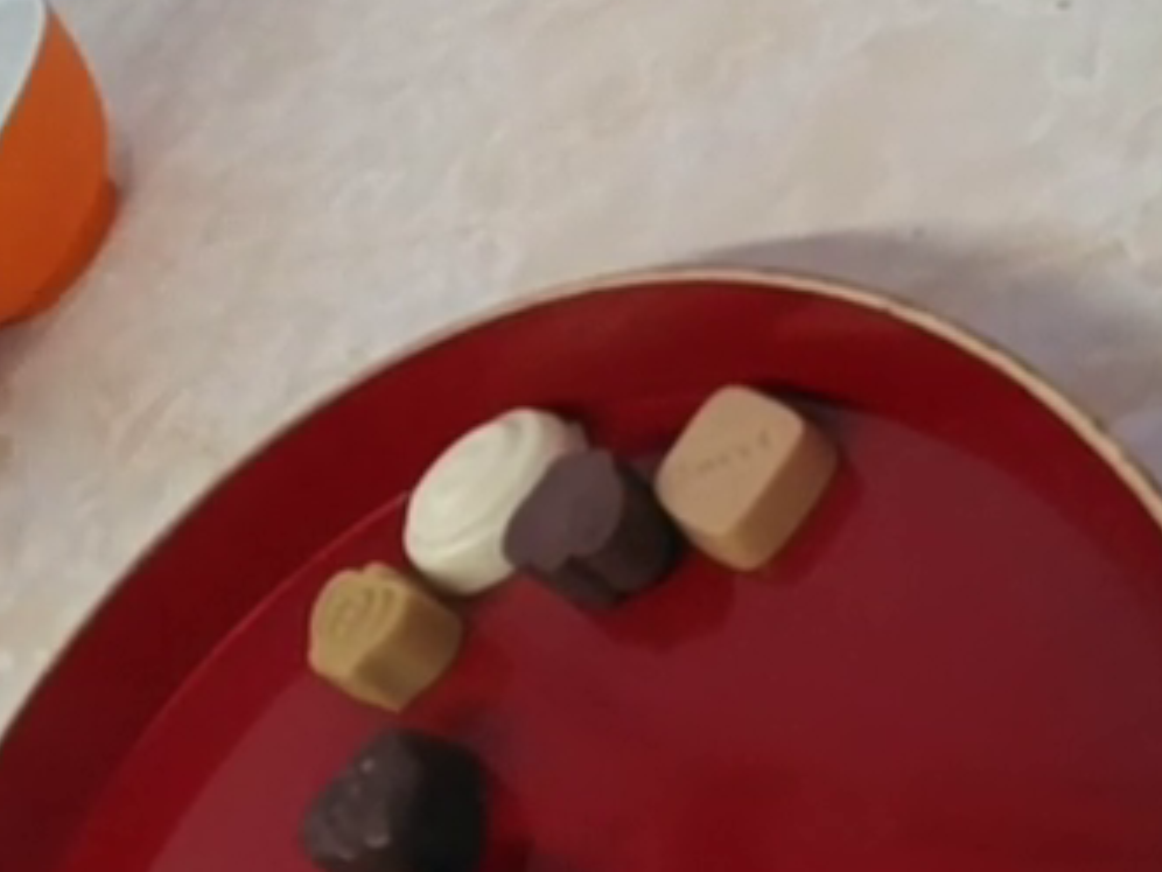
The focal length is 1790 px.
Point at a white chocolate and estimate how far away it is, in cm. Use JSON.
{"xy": [484, 478], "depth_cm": 31.2}
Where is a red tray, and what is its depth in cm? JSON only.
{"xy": [922, 870], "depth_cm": 23.7}
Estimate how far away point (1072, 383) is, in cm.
26.3
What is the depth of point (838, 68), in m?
0.33
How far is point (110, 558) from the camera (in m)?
0.42
